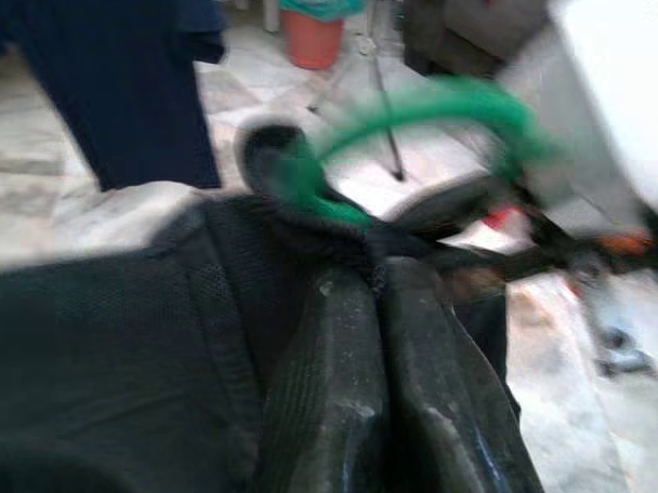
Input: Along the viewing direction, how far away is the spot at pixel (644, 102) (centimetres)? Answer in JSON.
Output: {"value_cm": 8.2}
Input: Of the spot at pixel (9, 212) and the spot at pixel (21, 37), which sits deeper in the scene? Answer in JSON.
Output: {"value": "spot at pixel (9, 212)"}
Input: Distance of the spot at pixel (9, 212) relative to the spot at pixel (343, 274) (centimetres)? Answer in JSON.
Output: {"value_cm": 122.8}
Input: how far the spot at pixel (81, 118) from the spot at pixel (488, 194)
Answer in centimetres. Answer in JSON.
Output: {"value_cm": 88.3}
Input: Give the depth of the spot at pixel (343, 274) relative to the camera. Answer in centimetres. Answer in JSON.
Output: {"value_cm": 7.9}
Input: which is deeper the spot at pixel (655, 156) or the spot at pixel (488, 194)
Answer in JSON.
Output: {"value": "spot at pixel (488, 194)"}
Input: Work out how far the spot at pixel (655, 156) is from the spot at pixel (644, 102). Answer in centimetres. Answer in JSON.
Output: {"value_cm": 1.1}
